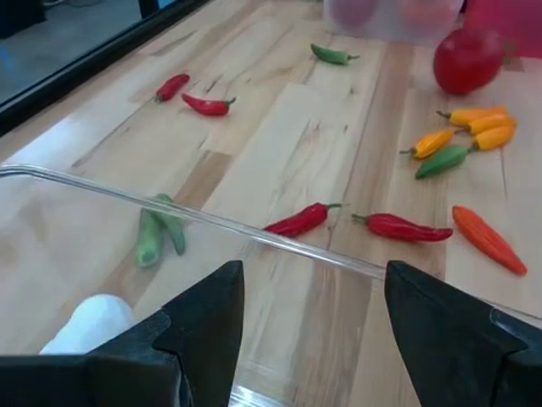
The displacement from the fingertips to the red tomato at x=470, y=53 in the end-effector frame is 174 mm to the right, 78 mm up and 302 mm forward.
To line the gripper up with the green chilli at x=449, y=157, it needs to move 127 mm to the right.
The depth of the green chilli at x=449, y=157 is 309 mm.
